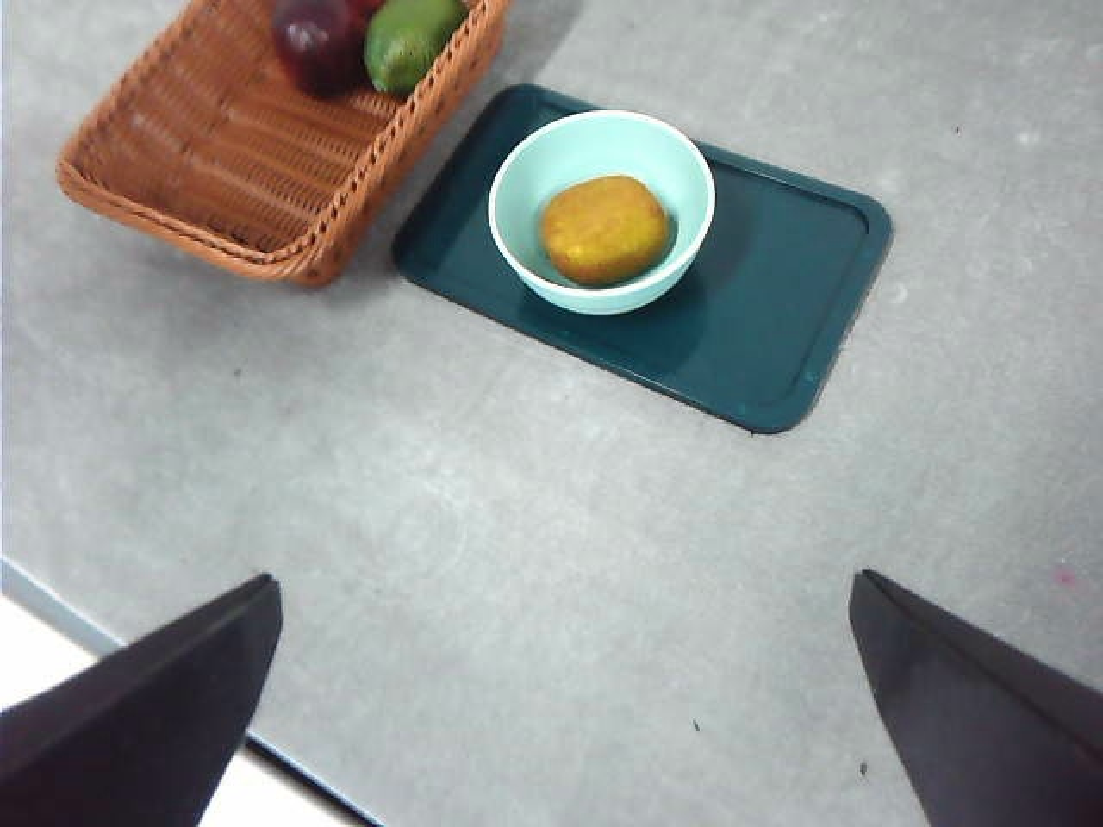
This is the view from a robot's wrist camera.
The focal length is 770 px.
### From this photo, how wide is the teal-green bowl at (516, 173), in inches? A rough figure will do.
Approx. 5 inches.

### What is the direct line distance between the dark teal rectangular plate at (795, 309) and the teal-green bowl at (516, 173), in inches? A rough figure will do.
Approx. 7 inches.

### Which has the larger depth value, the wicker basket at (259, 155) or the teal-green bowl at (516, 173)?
The wicker basket.

